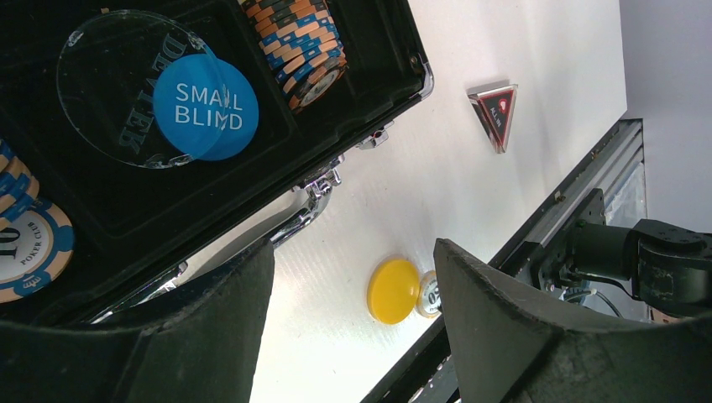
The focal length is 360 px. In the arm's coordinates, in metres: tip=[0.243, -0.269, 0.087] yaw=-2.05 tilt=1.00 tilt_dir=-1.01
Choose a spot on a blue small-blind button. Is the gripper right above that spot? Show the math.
Blue small-blind button: at (206, 107)
Spot straight below the gripper: (270, 225)
Error right in the picture ≈ -0.040 m
Error up in the picture ≈ 0.062 m
Picture right, in the arm's axes = (cos(yaw), sin(yaw)) = (cos(-2.05), sin(-2.05)) = (-0.461, -0.887)
Picture up, in the arm's axes = (-sin(yaw), cos(yaw)) = (0.887, -0.461)
Move = error right * picture right + error up * picture up = -0.040 * (-0.461, -0.887) + 0.062 * (0.887, -0.461) = (0.073, 0.007) m
Goal = tip + move = (0.243, -0.269) + (0.073, 0.007) = (0.316, -0.262) m
Length of the move = sqrt(0.073^2 + 0.007^2) = 0.073 m
Lined up (within 0.02 m)? 0.073 >= 0.02, so no
